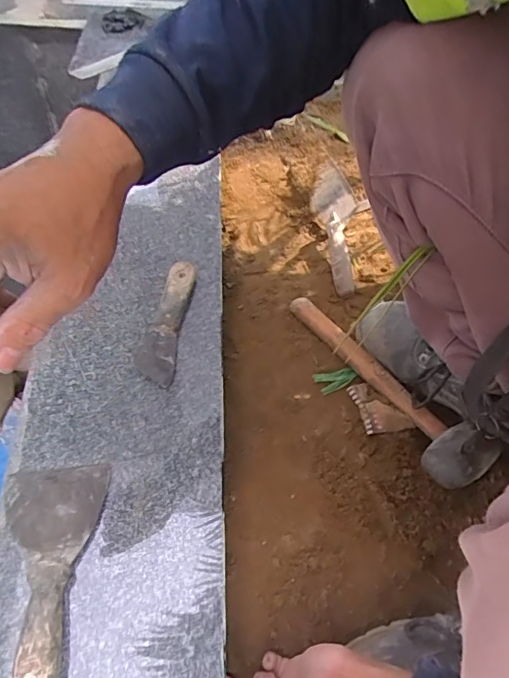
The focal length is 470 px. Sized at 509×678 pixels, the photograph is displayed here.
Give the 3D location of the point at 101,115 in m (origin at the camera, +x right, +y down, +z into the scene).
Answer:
(-0.079, -0.114, 0.253)

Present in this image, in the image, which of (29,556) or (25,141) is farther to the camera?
(25,141)

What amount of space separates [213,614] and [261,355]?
35.5 centimetres

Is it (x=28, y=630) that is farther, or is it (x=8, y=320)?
(x=28, y=630)

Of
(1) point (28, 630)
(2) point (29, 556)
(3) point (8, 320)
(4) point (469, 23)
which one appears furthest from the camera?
(2) point (29, 556)

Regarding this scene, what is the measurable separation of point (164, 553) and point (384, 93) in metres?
0.40

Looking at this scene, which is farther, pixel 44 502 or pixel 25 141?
pixel 25 141

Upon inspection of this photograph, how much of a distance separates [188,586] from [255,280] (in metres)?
0.48

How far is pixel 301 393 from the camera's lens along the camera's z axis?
0.63 metres

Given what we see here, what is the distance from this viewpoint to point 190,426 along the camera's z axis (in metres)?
0.48

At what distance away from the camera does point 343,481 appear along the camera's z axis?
53.7 cm

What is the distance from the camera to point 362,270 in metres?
0.78

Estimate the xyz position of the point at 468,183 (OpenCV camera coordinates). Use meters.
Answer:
(0.135, -0.097, 0.309)

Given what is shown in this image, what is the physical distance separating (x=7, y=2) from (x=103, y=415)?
3.537 feet

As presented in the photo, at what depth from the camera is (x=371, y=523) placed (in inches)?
20.21

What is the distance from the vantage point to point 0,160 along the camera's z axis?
1264 millimetres

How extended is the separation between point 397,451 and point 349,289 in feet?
0.90

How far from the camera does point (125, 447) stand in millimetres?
464

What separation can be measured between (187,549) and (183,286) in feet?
1.01

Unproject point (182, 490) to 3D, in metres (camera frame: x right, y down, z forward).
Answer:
(-0.071, 0.149, 0.443)

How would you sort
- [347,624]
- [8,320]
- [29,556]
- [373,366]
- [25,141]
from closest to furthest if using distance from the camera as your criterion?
[8,320]
[29,556]
[347,624]
[373,366]
[25,141]

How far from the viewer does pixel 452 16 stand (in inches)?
10.85

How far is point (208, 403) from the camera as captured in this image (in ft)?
1.65
